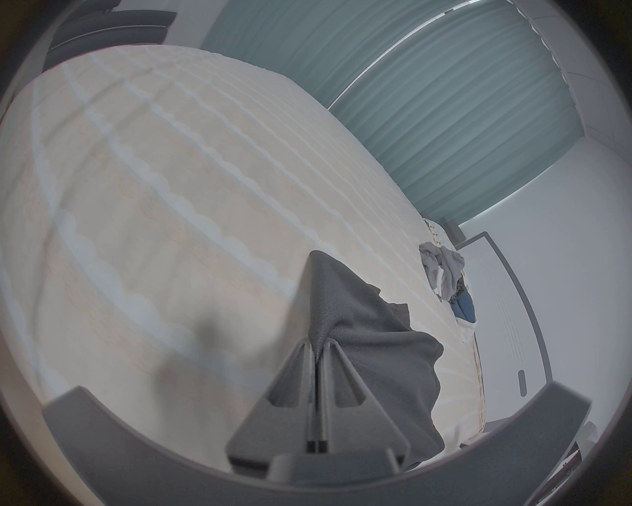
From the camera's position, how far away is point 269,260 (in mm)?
148

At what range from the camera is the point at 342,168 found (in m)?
0.401

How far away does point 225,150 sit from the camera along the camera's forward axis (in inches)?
6.58

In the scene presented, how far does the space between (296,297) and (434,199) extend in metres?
1.832

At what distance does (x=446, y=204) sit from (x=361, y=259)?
1.763 meters

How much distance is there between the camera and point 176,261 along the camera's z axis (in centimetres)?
9.6

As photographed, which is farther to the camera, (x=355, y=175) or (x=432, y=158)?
(x=432, y=158)

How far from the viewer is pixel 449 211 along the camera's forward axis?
1.439m

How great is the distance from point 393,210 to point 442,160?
3.971 feet

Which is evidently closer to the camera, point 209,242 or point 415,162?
point 209,242

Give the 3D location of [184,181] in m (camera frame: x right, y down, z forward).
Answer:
(-0.114, -0.063, 0.122)

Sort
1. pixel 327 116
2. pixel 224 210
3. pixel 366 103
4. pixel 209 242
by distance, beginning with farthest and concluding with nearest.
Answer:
pixel 366 103 > pixel 327 116 > pixel 224 210 > pixel 209 242

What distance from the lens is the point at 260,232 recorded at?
15.5 centimetres

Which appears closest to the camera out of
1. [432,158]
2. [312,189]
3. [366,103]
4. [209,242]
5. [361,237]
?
[209,242]

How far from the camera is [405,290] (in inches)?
12.58

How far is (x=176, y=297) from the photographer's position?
8.7cm

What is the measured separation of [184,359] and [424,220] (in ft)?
5.364

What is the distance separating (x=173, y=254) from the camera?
0.315 feet

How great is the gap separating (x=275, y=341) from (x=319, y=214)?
0.558ft

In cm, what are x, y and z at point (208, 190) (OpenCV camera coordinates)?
(-9.6, -5.6, 13.5)

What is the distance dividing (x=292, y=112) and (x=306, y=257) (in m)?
0.454

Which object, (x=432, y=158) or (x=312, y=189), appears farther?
(x=432, y=158)

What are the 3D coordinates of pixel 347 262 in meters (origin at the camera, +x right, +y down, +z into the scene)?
(0.043, 0.012, 0.225)
